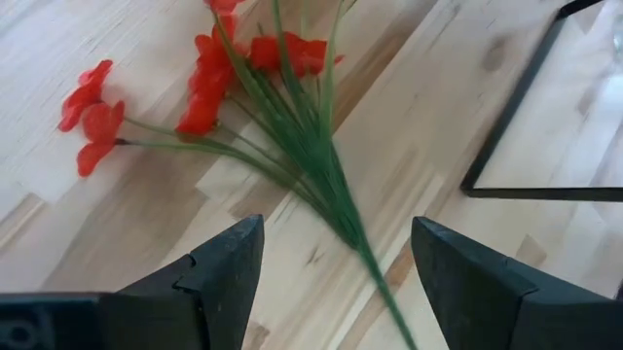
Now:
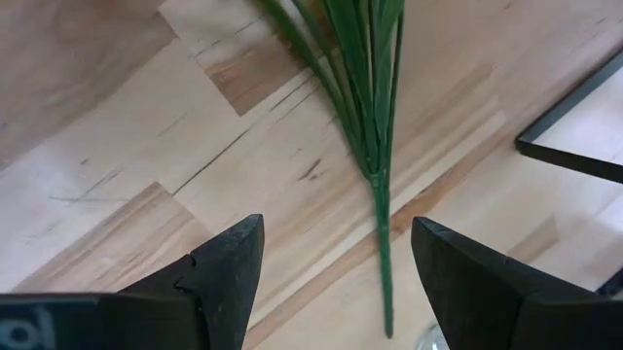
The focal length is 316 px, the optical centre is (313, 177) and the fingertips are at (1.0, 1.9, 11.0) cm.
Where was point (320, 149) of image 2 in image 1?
[315, 239]
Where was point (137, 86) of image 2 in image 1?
[190, 232]
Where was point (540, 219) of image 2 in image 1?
[518, 241]
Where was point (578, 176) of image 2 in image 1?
[531, 202]
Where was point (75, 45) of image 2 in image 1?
[153, 222]
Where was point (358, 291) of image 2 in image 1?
[383, 344]
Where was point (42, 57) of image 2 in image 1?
[137, 235]
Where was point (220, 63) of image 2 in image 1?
[236, 204]
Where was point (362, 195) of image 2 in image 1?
[356, 264]
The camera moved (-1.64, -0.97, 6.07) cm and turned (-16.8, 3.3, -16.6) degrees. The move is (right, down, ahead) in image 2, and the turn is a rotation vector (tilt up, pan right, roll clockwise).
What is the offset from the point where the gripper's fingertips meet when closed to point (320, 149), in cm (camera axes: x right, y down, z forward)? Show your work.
In image 1: (315, 239)
Lens distortion: small
With the camera's turn undone = (315, 239) rotated by (16.8, -3.3, 16.6) degrees = (293, 142)
Parallax in x = 293 - 320 = -27 px
Pixels from centre = 293 - 313 = -20 px
Depth = (focal length * move right - pixels from centre * move ahead) / parallax = (316 * (-1.64) - (-20) * 6.07) / (-27) = (-518.24 - (-121.4)) / (-27) = -396.84 / (-27) = 14.7 cm
Right of the camera = (x - centre x) * depth / focal length = (320 - 313) * 14.7 / 316 = 0.3 cm
Down from the camera = (y - centre y) * depth / focal length = (149 - 177) * 14.7 / 316 = -1.3 cm
Offset = (right, down, depth) - fingertips = (0.3, -1.3, 14.7) - (1.0, 1.9, 11.0) = (-0.7, -3.2, 3.7) cm
Is that point where the fingertips would close? no
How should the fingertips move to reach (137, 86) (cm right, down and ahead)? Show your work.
In image 1: (190, 232)
Lens distortion: small
With the camera's turn undone = (190, 232) rotated by (16.8, -3.3, 16.6) degrees = (170, 99)
Parallax in x = 170 - 137 = 33 px
Pixels from centre = 170 - 313 = -143 px
Depth = (focal length * move right - pixels from centre * move ahead) / parallax = (316 * (-1.64) - (-143) * 6.07) / 33 = (-518.24 - (-868.01)) / 33 = 349.77 / 33 = 10.6 cm
Right of the camera = (x - centre x) * depth / focal length = (137 - 313) * 10.6 / 316 = -5.9 cm
Down from the camera = (y - centre y) * depth / focal length = (86 - 177) * 10.6 / 316 = -3.1 cm
Offset = (right, down, depth) - fingertips = (-5.9, -3.1, 10.6) - (1.0, 1.9, 11.0) = (-6.9, -5.0, -0.4) cm
Is that point where the fingertips would close? no
